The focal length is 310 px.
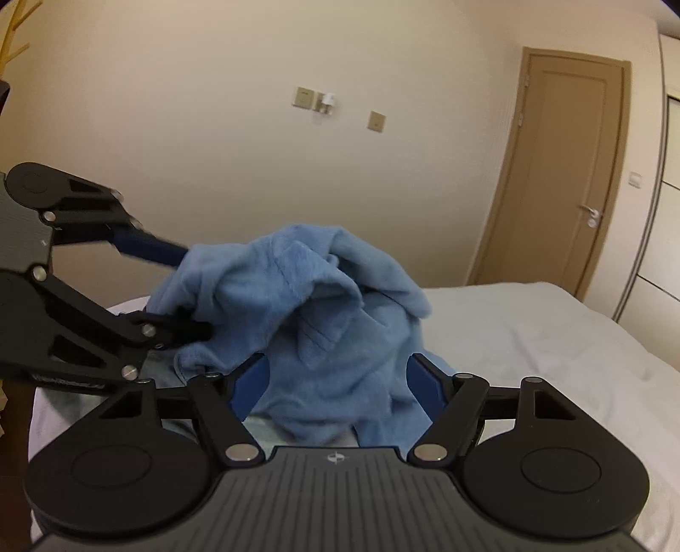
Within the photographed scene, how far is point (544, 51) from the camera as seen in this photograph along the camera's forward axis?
5.687 feet

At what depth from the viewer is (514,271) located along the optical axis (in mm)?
2351

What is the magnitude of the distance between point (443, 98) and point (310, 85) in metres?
0.99

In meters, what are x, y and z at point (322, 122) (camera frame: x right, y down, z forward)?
(-0.072, -0.825, 1.468)

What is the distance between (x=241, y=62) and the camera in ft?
3.62

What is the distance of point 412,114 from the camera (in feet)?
5.67

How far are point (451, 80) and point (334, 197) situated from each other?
1206 millimetres

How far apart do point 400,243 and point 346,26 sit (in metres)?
1.46

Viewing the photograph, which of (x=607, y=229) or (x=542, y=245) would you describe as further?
(x=542, y=245)

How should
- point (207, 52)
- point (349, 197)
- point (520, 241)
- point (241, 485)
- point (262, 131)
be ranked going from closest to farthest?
point (241, 485) → point (207, 52) → point (262, 131) → point (349, 197) → point (520, 241)

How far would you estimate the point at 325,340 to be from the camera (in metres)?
0.17

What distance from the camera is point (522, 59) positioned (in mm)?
1944

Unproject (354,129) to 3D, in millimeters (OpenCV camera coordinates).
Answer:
(94, -847, 1582)

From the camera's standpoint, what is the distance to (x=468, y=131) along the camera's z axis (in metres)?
2.03

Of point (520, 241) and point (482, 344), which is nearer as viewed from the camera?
point (482, 344)

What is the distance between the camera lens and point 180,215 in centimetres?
131.0

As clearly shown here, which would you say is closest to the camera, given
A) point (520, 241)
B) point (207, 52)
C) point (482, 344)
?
point (482, 344)

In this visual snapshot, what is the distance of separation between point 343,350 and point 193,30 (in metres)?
1.47

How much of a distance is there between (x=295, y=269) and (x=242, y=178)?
1.40 m

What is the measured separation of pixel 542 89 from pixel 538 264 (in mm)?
1552

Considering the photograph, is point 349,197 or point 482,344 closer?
point 482,344

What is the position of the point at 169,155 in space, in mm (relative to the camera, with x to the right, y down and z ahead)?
(-720, -560, 1156)

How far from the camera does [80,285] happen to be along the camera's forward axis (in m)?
1.15
